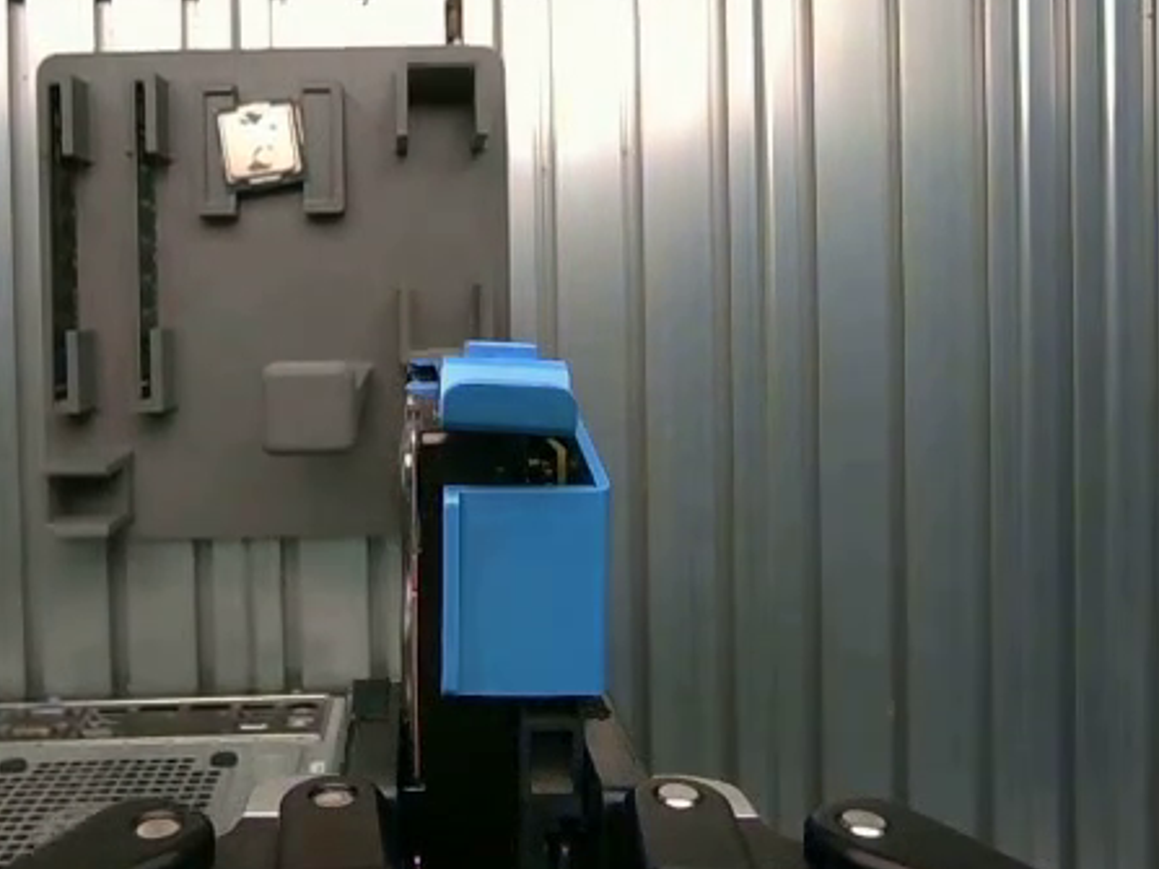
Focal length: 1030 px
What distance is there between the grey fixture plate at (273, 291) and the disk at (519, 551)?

~35.0 cm.

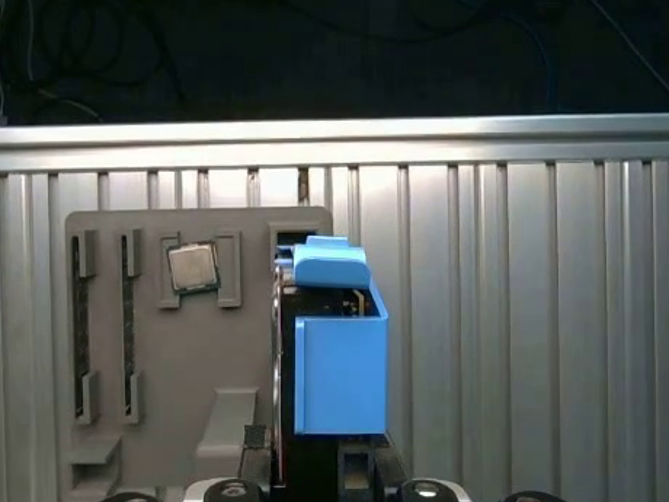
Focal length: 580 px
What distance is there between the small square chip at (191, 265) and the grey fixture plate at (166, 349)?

~7.1 cm.

